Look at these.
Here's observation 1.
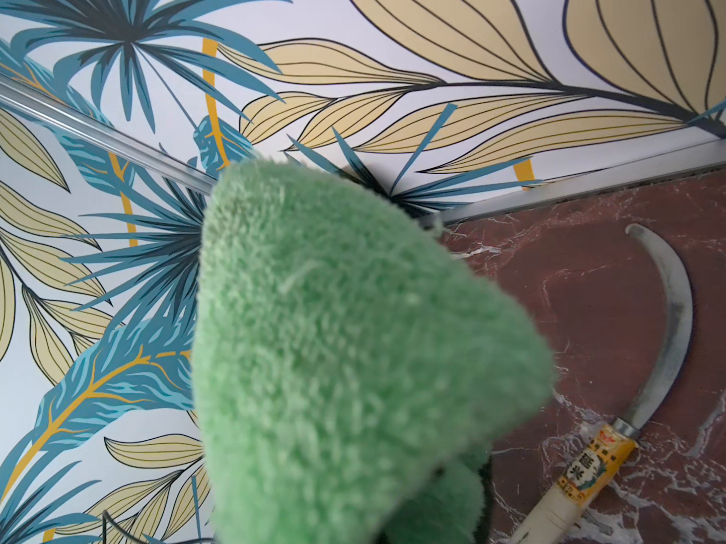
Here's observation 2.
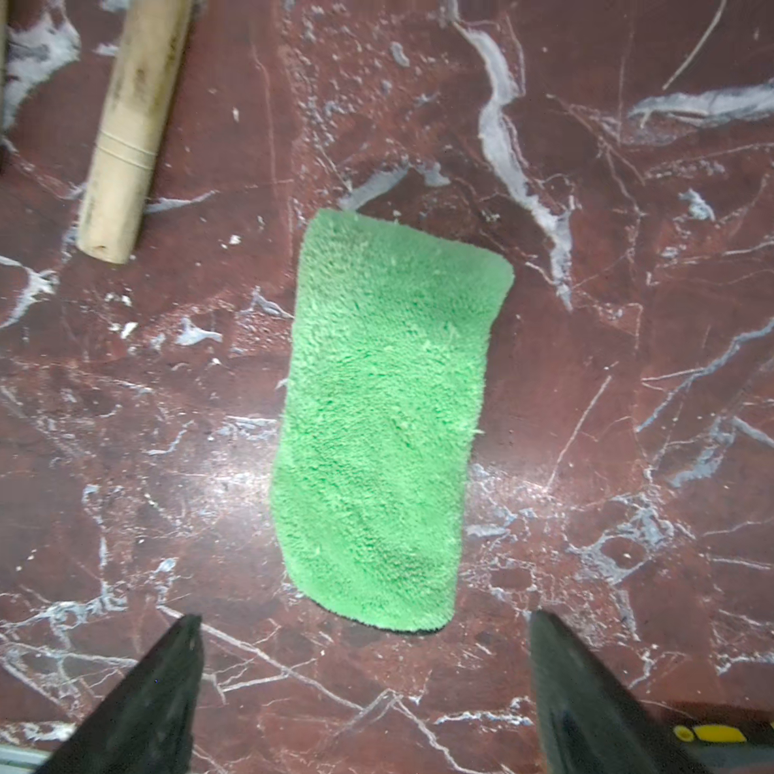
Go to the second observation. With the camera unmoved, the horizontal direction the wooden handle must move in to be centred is right.
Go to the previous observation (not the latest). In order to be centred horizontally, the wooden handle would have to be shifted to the left.
